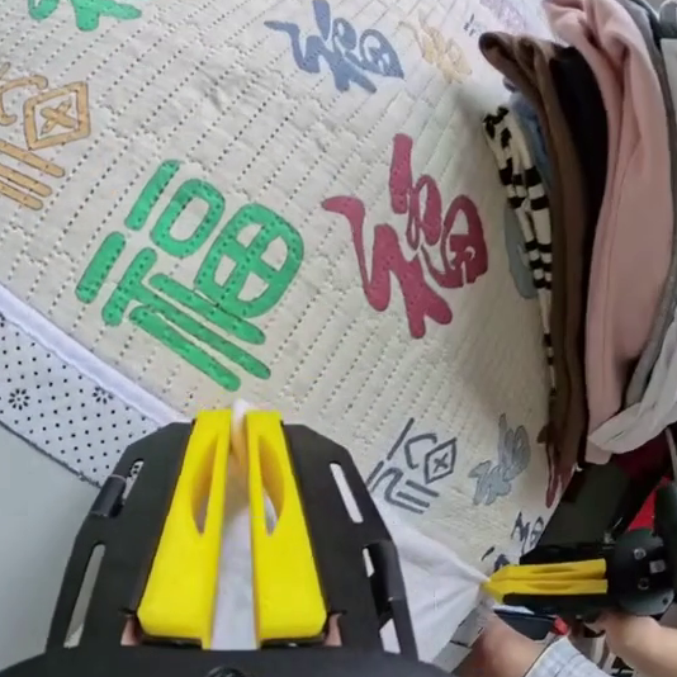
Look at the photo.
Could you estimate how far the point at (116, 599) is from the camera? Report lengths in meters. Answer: 0.045 meters.
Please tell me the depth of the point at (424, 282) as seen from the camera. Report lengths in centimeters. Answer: 23.5 centimeters.
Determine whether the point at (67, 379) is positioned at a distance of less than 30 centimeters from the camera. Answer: Yes.
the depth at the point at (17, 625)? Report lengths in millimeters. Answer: 96 millimeters.
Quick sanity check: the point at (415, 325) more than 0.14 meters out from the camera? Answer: Yes.
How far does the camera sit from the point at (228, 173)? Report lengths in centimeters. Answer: 17.0 centimeters.
